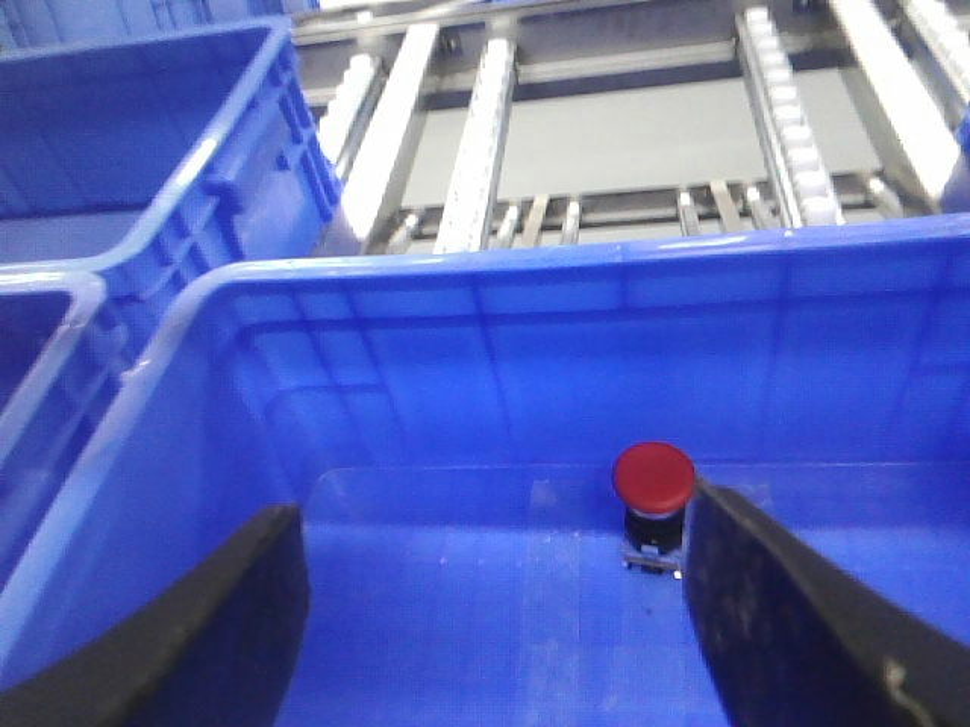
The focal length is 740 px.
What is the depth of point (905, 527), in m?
0.389
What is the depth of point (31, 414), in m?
0.328
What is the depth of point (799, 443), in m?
0.410
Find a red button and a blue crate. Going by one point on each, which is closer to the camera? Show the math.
Red button: at (652, 473), depth: about 35.2 cm
Blue crate: at (162, 159), depth: about 71.7 cm
Comparison: 35.2 < 71.7
Answer: red button
